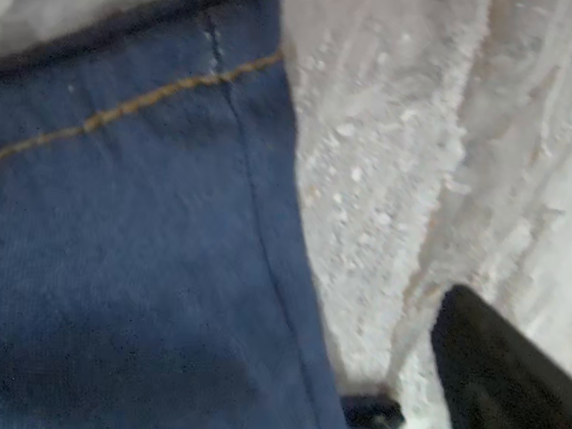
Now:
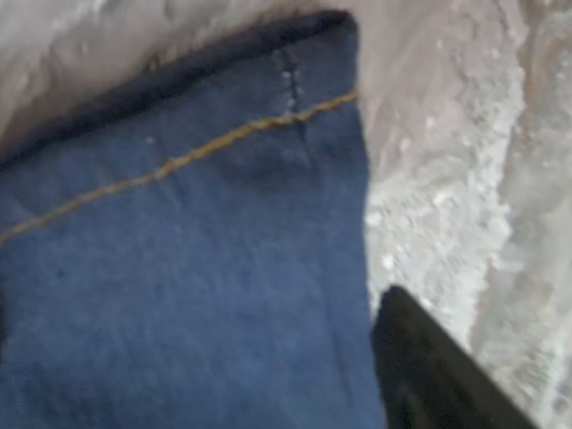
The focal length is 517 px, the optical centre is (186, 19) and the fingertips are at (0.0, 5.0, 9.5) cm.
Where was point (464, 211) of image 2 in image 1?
[427, 130]
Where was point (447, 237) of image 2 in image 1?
[409, 155]
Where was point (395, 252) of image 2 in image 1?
[363, 165]
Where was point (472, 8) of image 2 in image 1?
out of view
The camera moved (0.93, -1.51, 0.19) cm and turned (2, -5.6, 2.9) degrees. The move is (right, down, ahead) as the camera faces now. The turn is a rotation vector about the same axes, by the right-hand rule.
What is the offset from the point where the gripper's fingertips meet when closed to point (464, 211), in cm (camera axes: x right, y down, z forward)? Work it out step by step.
Same point in image 1: (427, 130)
Lens distortion: small
Corrected for the turn = (427, 130) rotated by (-2, 5.6, -2.9) degrees = (500, 141)
Shift in y = 141 - 211 = -70 px
Pixels from centre = 141 - 19 = 122 px
Depth = (focal length * move down - pixels from centre * move ahead) / shift = (517 * (-1.51) - 122 * 0.19) / (-70) = (-780.67 - 23.18) / (-70) = -803.85 / (-70) = 11.5 cm
Right of the camera: about 6.2 cm
Down from the camera: about 4.0 cm
From the fingertips = (right, down, depth) - fingertips = (6.2, 4.0, 11.5) - (0.0, 5.0, 9.5) = (6.2, -1.0, 2.0) cm
Is that point where the fingertips would close? no
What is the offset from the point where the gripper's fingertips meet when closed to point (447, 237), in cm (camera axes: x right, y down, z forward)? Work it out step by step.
Same point in image 1: (409, 155)
Lens distortion: small
Corrected for the turn = (409, 155) rotated by (-2, 5.6, -2.9) degrees = (482, 168)
Shift in y = 168 - 237 = -69 px
Pixels from centre = 168 - 19 = 149 px
Depth = (focal length * move down - pixels from centre * move ahead) / shift = (517 * (-1.51) - 149 * 0.19) / (-69) = (-780.67 - 28.31) / (-69) = -808.98 / (-69) = 11.7 cm
Right of the camera: about 5.9 cm
Down from the camera: about 4.6 cm
From the fingertips = (right, down, depth) - fingertips = (5.9, 4.6, 11.7) - (0.0, 5.0, 9.5) = (5.9, -0.4, 2.2) cm
Is that point where the fingertips would close? no
